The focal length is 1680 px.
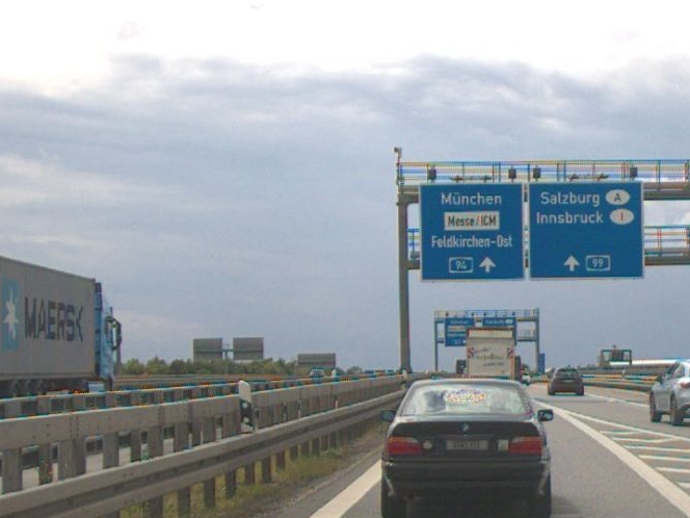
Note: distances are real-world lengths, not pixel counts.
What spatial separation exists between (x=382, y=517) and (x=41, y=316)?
2974 centimetres

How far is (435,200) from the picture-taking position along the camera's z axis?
76.4 metres

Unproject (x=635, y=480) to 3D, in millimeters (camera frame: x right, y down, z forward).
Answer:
(3835, 2786, 21883)

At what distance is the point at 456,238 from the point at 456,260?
3.10 feet

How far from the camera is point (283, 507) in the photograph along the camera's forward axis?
1912cm

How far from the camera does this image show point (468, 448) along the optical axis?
14932 mm

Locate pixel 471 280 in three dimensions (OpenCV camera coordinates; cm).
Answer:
(573, 91, 7614)

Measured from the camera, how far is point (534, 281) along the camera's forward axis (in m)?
76.0

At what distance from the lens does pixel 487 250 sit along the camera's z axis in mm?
76156

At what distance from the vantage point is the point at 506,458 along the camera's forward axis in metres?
14.8

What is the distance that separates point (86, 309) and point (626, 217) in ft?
105

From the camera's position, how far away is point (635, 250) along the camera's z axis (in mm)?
75754

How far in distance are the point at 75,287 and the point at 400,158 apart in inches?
1153

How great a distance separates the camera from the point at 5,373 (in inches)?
1657

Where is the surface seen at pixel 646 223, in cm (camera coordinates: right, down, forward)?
(1371, -159, 7554)

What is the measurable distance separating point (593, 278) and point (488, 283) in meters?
4.79

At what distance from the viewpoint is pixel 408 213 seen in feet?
254
